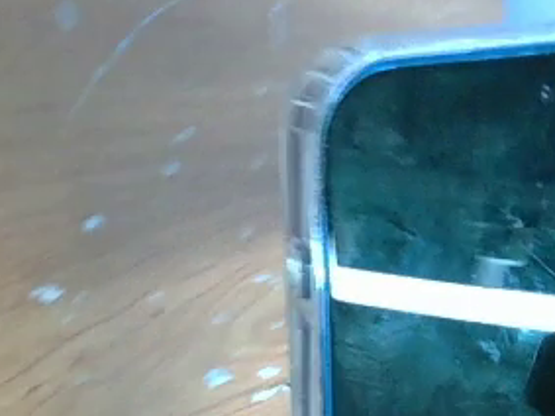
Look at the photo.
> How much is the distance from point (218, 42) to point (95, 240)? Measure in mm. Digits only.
98
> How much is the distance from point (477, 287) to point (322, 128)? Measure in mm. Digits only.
41
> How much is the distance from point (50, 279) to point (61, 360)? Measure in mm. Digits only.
21
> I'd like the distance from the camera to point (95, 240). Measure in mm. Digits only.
210
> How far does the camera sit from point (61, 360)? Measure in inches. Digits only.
7.6
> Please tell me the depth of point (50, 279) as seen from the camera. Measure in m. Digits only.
0.193
